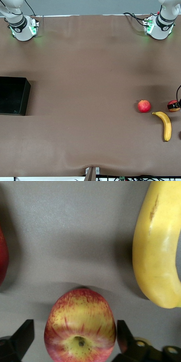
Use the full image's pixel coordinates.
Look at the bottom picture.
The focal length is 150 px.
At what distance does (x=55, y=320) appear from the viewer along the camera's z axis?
0.127 m

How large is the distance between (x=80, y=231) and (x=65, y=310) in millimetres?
87

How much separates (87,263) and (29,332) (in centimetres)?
9.5

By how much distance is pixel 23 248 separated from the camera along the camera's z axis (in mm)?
167

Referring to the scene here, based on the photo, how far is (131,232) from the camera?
166mm

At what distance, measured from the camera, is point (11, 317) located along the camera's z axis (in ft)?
0.626

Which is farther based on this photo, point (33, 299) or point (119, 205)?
point (33, 299)

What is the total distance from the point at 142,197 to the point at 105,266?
8.2 centimetres

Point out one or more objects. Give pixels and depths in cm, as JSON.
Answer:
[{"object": "banana", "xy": [158, 252], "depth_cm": 13.4}, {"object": "apple", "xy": [80, 320], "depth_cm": 12.3}]

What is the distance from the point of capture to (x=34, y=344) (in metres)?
0.202

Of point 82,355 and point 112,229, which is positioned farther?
point 112,229

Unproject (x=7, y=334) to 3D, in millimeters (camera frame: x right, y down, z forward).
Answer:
(-115, 87, 197)

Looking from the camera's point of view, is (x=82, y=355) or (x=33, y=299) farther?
(x=33, y=299)

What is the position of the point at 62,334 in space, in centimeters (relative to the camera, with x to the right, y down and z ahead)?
(-2.4, 5.4, 12.3)

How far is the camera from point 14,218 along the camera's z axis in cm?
15.8

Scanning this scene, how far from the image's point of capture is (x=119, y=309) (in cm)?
19.0

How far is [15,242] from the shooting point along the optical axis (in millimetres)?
165

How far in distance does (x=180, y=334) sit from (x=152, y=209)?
17.1 centimetres
